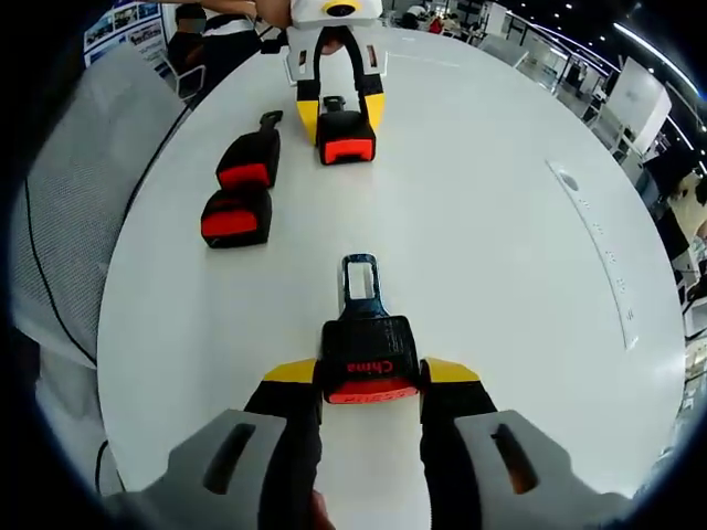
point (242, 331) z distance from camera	13.7 centimetres
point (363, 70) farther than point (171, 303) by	2.5 centimetres
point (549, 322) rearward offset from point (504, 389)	2.3 centimetres
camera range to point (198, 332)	13.3 centimetres
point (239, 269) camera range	15.8 centimetres
